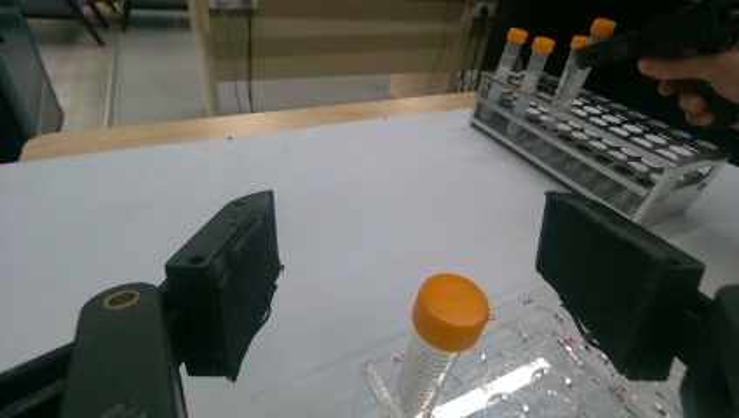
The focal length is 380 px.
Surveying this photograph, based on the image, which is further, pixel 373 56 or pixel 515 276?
pixel 373 56

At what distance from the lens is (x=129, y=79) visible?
90.88 inches

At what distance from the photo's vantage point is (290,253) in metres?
0.287

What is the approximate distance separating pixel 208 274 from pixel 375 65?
1776 mm

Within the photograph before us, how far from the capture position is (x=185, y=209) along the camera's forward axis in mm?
314

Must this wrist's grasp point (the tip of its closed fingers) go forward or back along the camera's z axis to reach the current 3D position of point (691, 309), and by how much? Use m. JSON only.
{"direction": "back", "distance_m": 0.043}

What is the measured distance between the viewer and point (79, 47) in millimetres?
2668

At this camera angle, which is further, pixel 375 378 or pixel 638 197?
pixel 638 197

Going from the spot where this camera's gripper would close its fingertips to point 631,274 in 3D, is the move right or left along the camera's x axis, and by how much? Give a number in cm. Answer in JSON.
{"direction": "right", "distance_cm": 4.2}

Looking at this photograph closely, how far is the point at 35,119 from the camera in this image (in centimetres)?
126.6

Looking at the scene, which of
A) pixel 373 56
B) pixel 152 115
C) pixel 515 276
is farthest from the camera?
pixel 152 115

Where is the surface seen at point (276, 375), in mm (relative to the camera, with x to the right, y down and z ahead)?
(-52, 93, 210)

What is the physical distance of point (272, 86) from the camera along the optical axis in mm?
2404

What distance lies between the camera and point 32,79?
134.4 cm

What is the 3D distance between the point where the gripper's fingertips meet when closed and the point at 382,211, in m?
0.229

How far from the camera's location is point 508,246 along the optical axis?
1.052ft

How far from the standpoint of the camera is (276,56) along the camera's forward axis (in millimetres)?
1528

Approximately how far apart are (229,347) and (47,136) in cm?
49.6

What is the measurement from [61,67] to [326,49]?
6.294 ft

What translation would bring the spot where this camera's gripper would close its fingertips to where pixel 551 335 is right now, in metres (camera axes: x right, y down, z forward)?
(0.071, 0.054, 0.055)

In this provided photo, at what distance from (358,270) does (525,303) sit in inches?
5.17

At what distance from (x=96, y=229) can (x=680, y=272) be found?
34.0 centimetres

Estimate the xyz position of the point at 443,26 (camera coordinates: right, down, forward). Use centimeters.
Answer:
(33.9, -83.0, 171.7)

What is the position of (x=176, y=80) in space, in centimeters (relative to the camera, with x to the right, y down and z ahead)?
(-121.2, -80.8, 237.0)

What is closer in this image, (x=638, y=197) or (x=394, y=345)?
(x=394, y=345)

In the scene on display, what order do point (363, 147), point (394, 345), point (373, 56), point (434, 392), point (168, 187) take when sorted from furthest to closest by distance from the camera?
1. point (373, 56)
2. point (363, 147)
3. point (168, 187)
4. point (394, 345)
5. point (434, 392)

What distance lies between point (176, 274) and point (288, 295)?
0.648 feet
